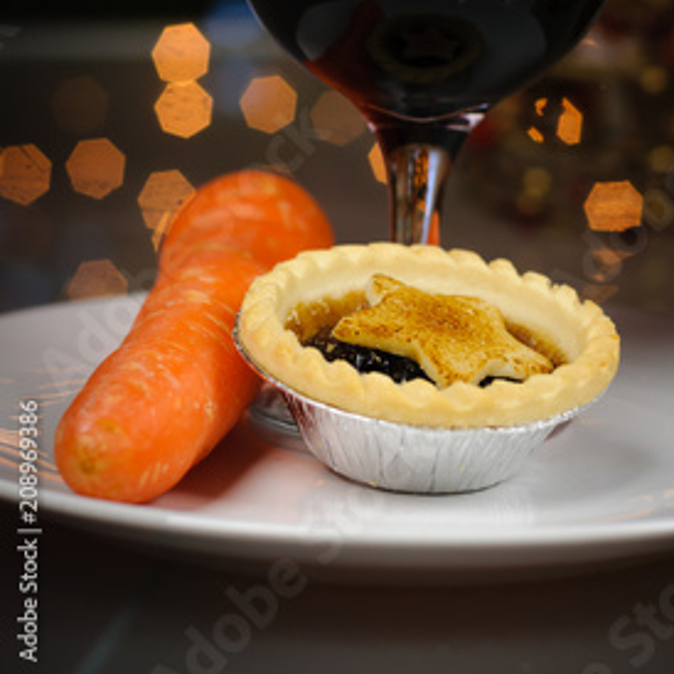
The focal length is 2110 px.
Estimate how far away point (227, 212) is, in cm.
51.4
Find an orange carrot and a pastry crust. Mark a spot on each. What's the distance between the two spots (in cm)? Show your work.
Orange carrot: pixel (183, 348), depth ≈ 44.1 cm
Pastry crust: pixel (448, 276), depth ≈ 47.4 cm
Difference across the image ≈ 5.7 cm
Depth difference = 47.4 − 44.1 = 3.3 cm
Total distance = √(difference across the image² + depth difference²) = √(5.7² + 3.3²) = 6.6 cm
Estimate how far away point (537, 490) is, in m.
0.421
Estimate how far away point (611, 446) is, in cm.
44.4
